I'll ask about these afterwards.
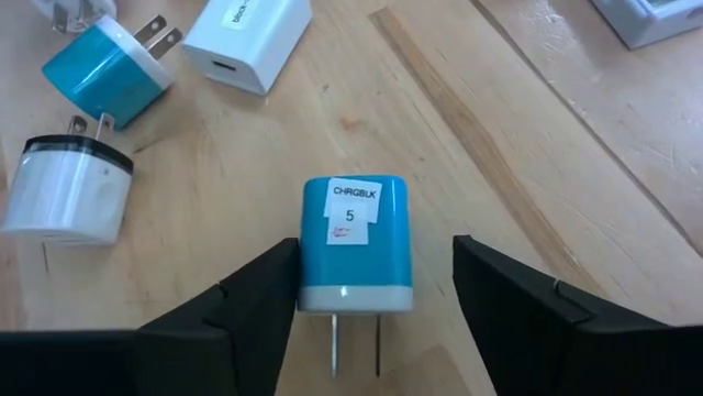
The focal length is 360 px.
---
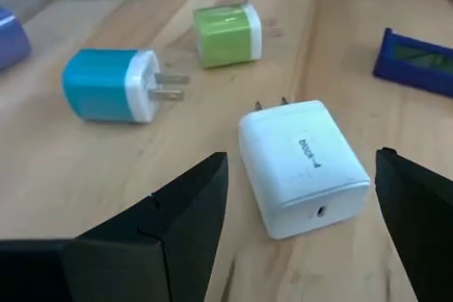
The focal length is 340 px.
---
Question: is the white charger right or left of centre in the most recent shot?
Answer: right

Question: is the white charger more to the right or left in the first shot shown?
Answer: left

